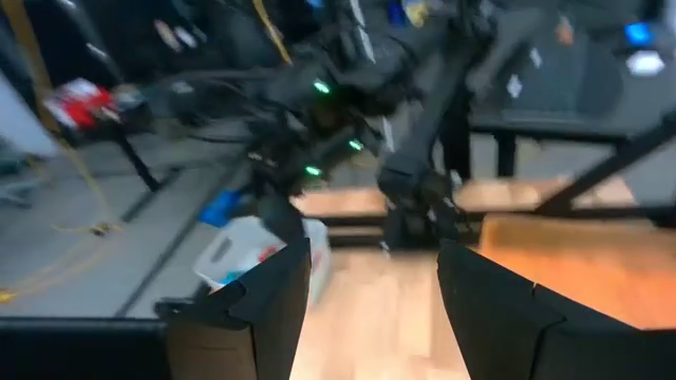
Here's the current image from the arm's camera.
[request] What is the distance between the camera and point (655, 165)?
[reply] It's about 57.8 cm away.
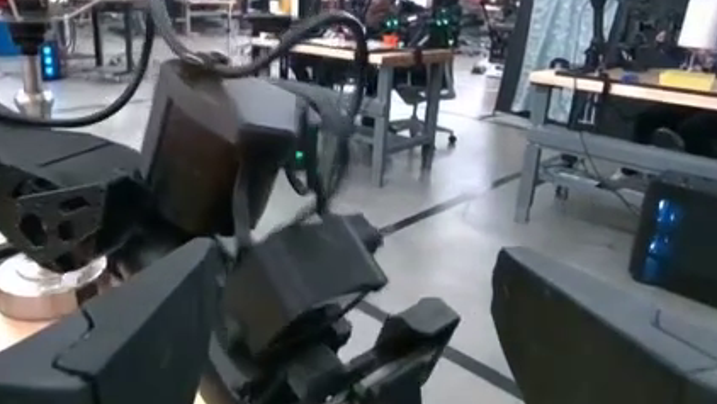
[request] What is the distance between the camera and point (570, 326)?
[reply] It's about 8.3 cm away.
